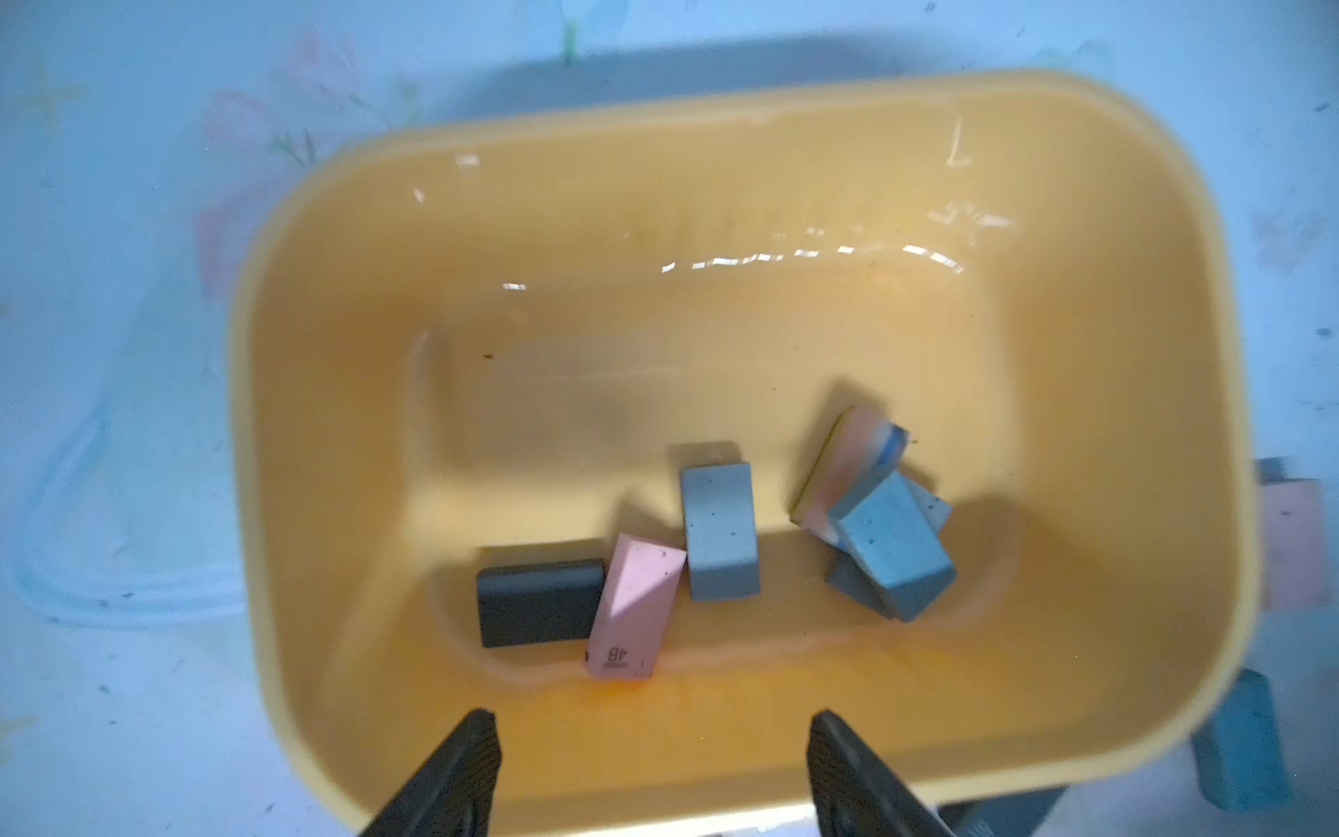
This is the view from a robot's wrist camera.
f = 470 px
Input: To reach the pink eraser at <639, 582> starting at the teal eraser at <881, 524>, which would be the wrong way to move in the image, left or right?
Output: Right.
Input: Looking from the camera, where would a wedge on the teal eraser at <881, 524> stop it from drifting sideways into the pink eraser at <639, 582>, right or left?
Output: Left.
